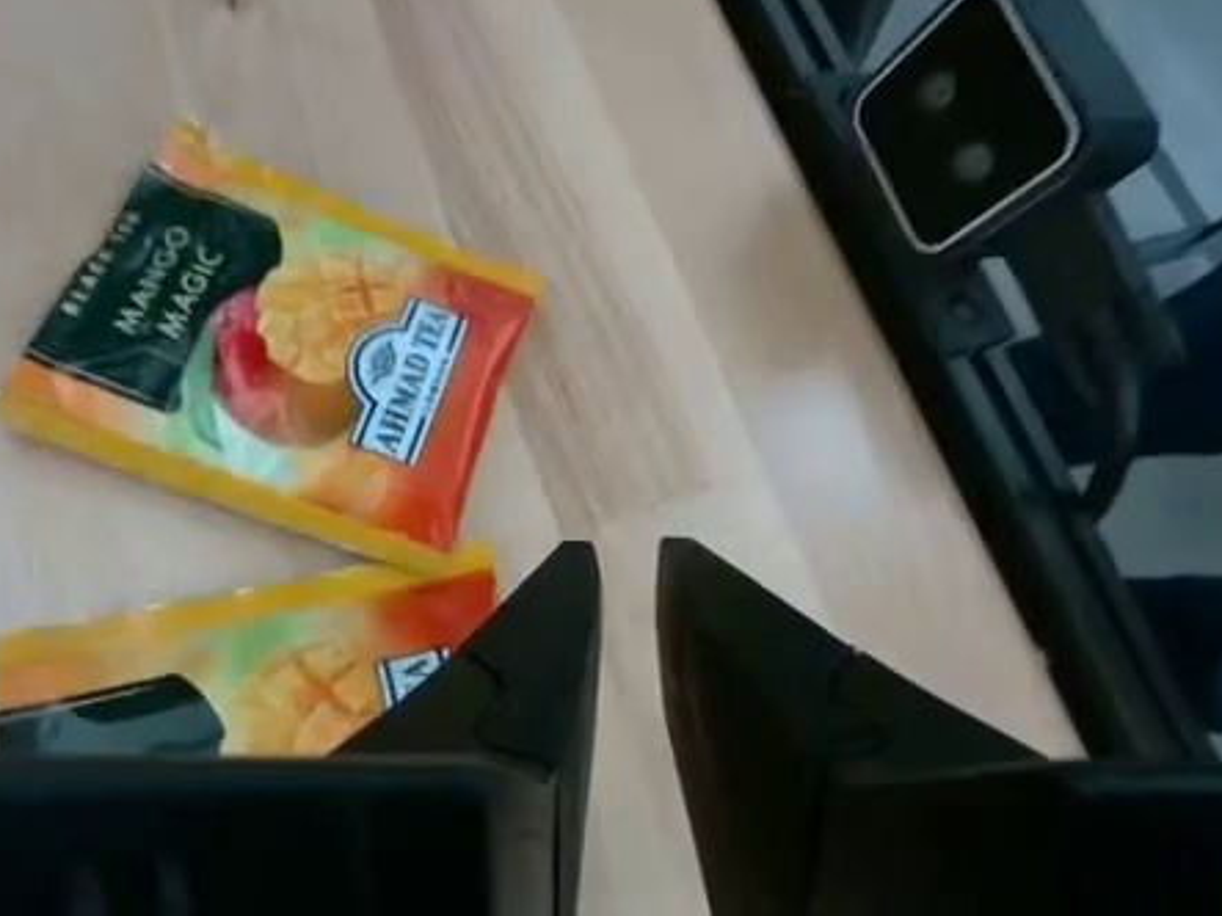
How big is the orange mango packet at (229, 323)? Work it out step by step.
Physical span ≈ 7.4 cm
Edges: (82, 268), (487, 421)
Apparent span = √((487 − 82)² + (421 − 268)²) = 433 px
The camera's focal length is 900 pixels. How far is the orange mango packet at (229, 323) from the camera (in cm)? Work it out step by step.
Depth = focal length × physical span / apparent span = 900 × 7.4 / 433 = 15.4 cm
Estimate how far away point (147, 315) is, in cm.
15.1
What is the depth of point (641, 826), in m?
0.147
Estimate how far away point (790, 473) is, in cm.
18.4
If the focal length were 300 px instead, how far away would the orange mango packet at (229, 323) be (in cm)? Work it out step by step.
Depth = focal length × physical span / apparent span = 300 × 7.4 / 433 = 5.1 cm
